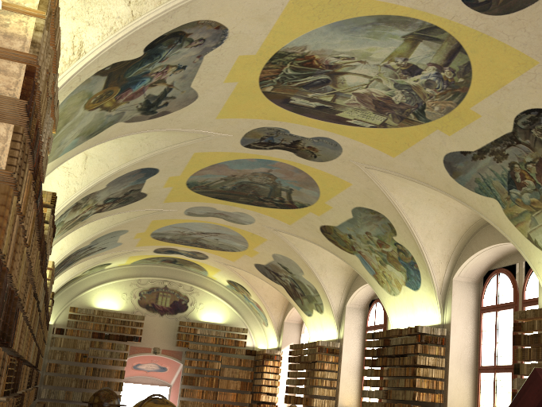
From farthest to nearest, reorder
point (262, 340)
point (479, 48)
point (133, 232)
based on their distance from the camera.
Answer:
point (262, 340), point (133, 232), point (479, 48)

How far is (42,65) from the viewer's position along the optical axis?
6.15m

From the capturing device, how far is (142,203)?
21.9 meters

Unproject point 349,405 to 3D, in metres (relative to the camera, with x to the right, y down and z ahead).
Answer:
(2.92, 7.53, 25.95)

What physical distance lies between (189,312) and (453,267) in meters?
18.3

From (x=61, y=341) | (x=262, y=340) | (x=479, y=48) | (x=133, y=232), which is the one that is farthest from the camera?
(x=262, y=340)

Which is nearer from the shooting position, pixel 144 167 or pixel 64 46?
pixel 64 46

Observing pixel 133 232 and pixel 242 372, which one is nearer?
pixel 133 232

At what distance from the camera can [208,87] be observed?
13310 mm

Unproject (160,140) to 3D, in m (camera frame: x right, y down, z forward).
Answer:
(-2.49, -1.43, 16.33)

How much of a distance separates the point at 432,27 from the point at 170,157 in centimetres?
821

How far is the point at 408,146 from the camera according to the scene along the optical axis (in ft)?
50.9

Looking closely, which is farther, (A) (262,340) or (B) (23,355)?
(A) (262,340)

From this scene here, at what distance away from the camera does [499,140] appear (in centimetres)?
1368

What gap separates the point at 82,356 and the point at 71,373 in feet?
2.81

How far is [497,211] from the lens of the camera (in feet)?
51.1

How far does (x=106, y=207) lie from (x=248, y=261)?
1037 centimetres

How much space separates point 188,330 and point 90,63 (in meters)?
25.6

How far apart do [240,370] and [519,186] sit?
2262 cm

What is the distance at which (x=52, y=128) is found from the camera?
28.3 ft

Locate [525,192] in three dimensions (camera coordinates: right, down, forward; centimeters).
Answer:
(532, -23, 1442)

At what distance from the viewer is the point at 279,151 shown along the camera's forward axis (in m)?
17.6

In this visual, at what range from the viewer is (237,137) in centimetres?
1663
